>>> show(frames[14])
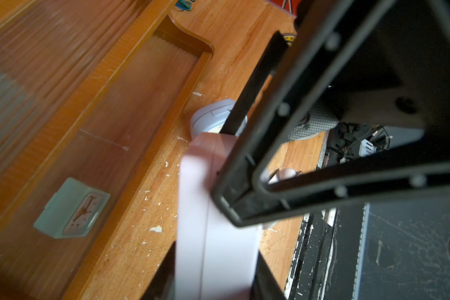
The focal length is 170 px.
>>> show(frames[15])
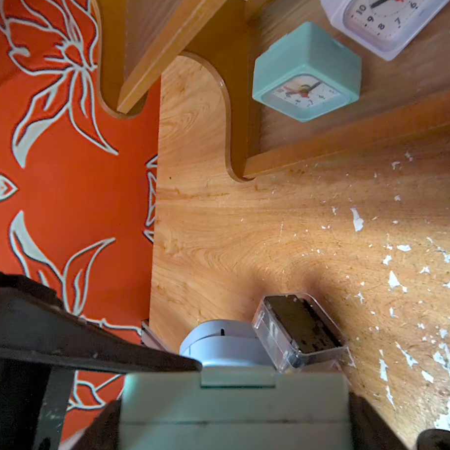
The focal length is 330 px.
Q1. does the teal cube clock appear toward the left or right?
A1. right

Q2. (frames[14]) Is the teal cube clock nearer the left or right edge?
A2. left

